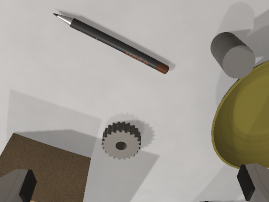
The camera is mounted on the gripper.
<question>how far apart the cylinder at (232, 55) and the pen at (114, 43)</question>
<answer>11.9 cm</answer>
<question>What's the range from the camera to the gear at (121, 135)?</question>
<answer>30.6 cm</answer>
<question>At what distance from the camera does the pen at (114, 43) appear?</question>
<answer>25.3 cm</answer>
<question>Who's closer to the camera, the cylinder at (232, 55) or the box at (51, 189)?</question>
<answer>the cylinder</answer>
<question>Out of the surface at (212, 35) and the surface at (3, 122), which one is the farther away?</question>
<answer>the surface at (3, 122)</answer>
